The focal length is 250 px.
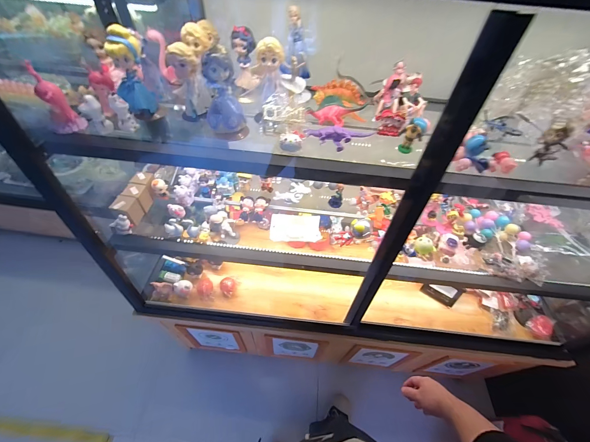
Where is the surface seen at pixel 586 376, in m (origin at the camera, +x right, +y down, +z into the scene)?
(1.073, 0.574, 0.929)

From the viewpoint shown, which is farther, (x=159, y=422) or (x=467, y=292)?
(x=159, y=422)

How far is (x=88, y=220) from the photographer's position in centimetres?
61.9

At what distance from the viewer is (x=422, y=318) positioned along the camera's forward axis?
0.968 metres

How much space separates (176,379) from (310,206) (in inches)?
44.66

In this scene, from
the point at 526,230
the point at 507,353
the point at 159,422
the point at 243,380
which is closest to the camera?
the point at 526,230

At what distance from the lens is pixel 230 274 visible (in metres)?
1.001

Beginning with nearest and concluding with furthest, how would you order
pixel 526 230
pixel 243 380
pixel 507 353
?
pixel 526 230
pixel 507 353
pixel 243 380

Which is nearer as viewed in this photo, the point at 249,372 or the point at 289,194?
the point at 289,194

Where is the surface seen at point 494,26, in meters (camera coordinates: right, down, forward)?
(0.217, -0.212, 0.275)

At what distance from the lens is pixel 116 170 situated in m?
1.427

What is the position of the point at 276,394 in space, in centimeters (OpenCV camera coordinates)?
(-9.8, 92.3, 133.4)

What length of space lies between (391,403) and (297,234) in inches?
41.28

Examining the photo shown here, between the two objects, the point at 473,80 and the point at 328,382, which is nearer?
the point at 473,80

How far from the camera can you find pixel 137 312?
85.8 centimetres

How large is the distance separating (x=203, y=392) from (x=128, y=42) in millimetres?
1513

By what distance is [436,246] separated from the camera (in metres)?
0.744

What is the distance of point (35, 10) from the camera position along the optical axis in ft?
3.433

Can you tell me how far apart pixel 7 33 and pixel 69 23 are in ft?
0.704

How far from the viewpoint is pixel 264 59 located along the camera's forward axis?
1.592ft

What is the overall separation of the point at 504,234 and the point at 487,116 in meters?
0.387

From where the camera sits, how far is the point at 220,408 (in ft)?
4.294

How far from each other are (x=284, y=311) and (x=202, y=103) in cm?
68.9
